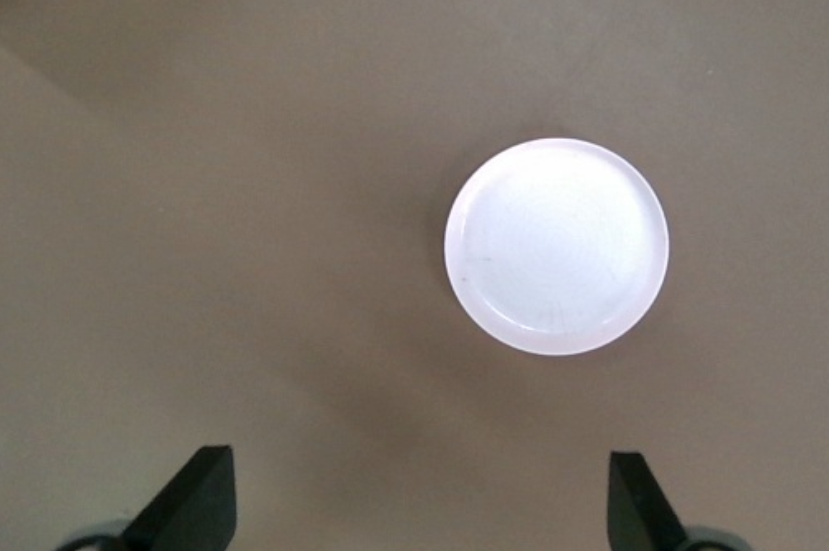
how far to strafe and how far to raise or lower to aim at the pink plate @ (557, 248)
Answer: 89 mm to the right and 3 mm up should do it.
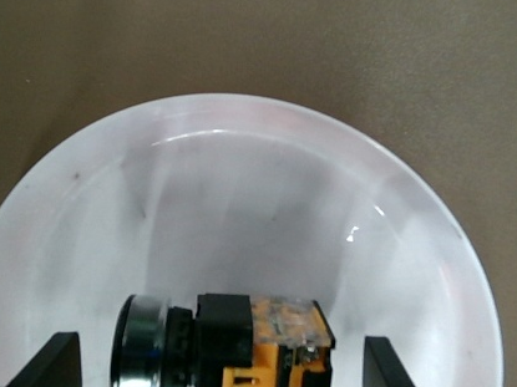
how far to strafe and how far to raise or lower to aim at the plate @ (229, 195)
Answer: 1 mm to the right and 50 mm up should do it.
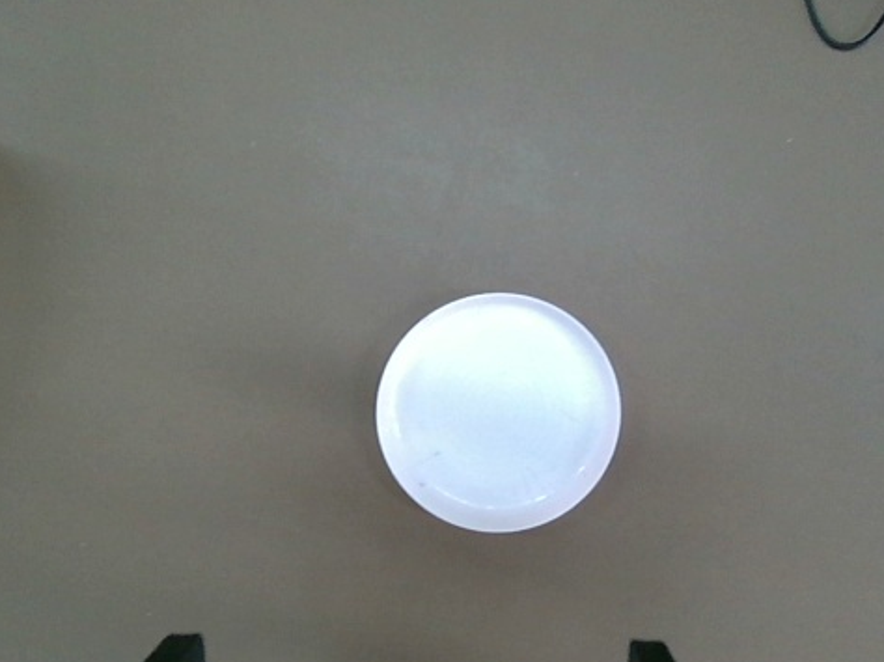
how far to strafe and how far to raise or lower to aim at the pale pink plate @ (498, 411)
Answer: 36 mm to the right and 0 mm up should do it.
